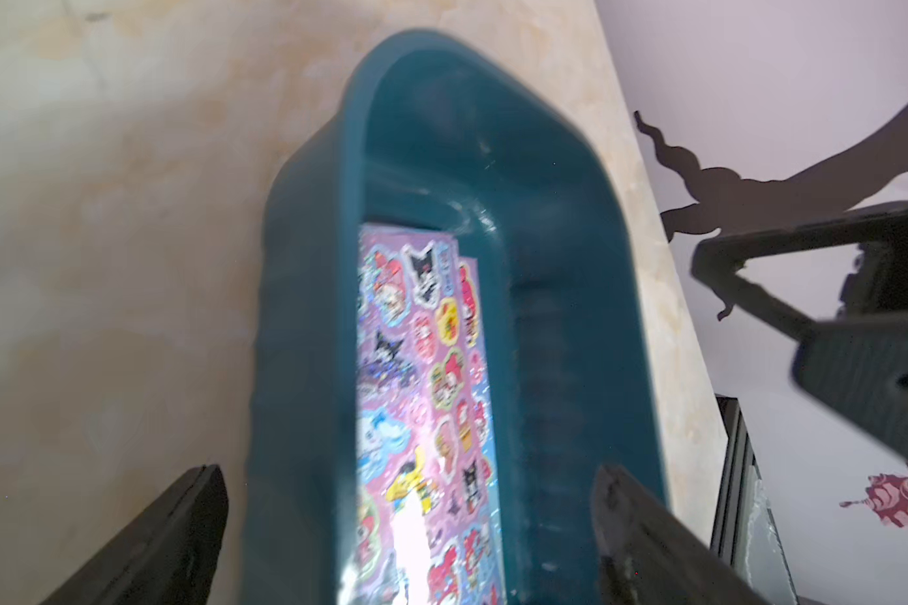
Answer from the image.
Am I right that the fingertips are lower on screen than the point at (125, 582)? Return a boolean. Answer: false
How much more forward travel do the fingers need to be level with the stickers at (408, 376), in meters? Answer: around 0.063 m
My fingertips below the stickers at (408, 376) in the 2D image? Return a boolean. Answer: true
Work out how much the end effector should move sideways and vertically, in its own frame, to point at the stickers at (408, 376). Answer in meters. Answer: right 0.004 m, then down 0.027 m
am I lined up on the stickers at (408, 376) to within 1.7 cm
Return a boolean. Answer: false
